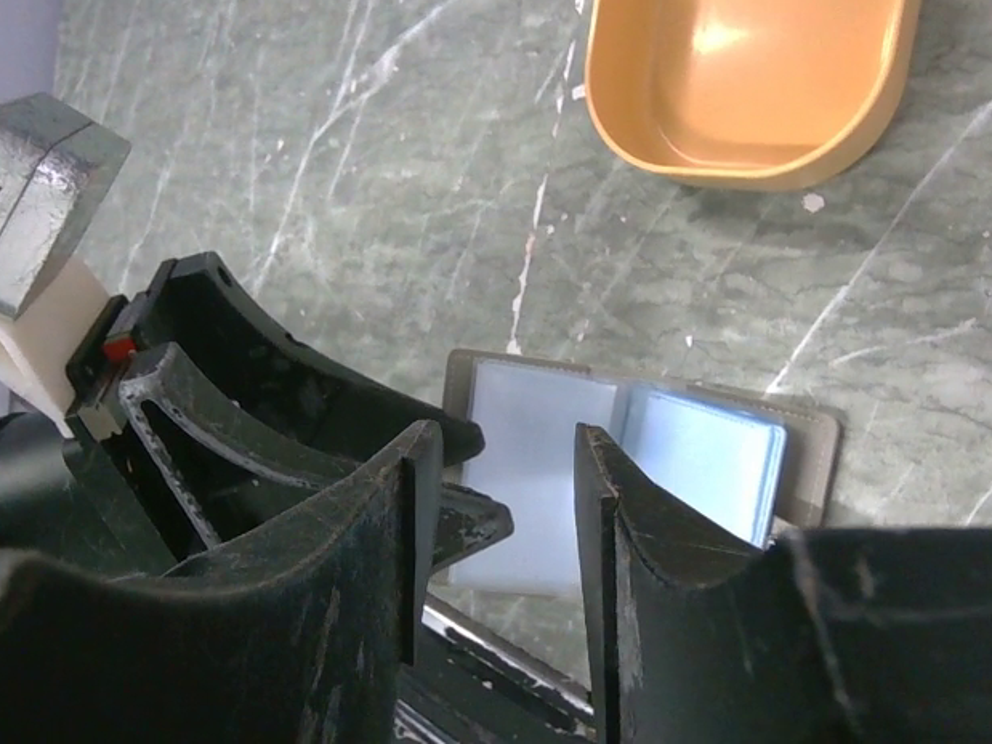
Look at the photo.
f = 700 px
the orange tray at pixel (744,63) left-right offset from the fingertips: right: 3 inches
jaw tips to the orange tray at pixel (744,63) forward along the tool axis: 7 inches
